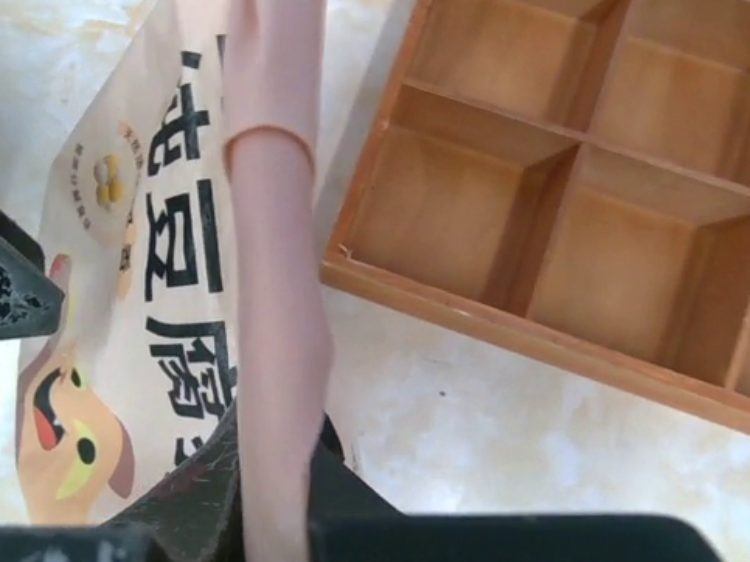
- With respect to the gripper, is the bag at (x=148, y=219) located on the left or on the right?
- Left, no doubt.
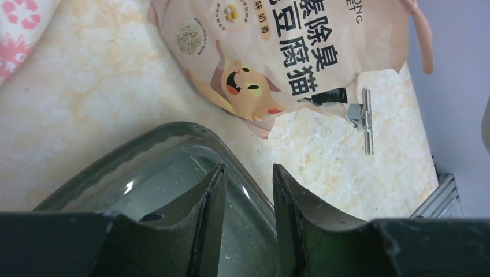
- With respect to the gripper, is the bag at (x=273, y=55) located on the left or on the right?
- Right, no doubt.
